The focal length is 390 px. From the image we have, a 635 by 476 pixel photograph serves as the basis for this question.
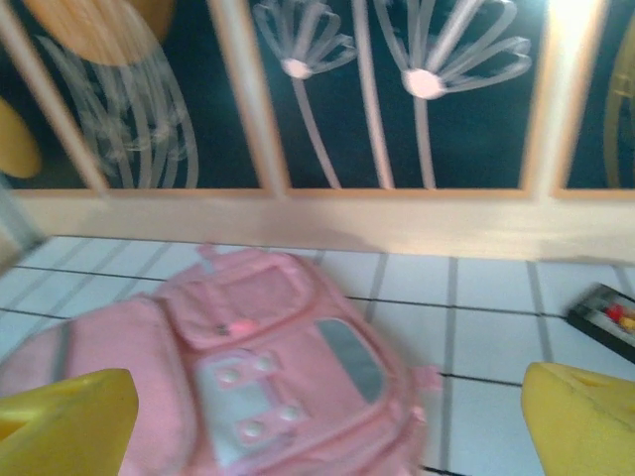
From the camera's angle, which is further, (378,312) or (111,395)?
(378,312)

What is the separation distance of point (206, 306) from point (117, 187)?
36.7 centimetres

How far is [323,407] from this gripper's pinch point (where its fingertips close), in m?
0.275

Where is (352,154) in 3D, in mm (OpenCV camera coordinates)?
(46, -115, 511)

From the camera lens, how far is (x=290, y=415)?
1.104 ft

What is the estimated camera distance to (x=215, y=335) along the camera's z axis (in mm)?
404

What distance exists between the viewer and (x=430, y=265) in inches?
21.90

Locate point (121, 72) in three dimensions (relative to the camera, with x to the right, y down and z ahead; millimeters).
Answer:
(-270, -234, 537)

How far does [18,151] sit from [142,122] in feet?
0.993

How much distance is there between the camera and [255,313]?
1.424 ft

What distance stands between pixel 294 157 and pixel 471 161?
229mm

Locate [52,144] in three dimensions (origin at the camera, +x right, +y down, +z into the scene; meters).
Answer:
(-0.452, -0.167, 0.662)

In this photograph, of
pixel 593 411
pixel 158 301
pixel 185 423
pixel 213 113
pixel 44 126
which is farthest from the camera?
pixel 44 126

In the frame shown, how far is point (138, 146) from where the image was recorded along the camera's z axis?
1.998 feet

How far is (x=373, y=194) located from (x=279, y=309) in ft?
0.687

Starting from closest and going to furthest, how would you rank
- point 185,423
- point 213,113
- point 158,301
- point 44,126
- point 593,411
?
1. point 593,411
2. point 185,423
3. point 158,301
4. point 213,113
5. point 44,126

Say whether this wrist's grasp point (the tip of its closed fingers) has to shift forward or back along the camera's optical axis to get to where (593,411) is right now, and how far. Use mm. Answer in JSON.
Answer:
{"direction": "back", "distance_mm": 24}

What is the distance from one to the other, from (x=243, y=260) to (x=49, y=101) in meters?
0.408

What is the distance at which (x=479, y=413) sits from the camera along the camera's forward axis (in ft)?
1.245

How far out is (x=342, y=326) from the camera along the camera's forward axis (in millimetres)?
417

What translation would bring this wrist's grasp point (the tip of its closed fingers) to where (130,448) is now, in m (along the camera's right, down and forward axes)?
(-0.140, 0.119, 0.194)

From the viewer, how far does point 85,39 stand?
0.521 meters

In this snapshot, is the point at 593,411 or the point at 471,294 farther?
the point at 471,294

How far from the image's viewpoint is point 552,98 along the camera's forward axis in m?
0.405

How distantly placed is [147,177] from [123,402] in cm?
61.8

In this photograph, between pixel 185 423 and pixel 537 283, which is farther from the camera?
pixel 537 283

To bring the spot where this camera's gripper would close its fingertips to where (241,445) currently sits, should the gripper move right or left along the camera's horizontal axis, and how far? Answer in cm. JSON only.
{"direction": "left", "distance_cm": 6.3}
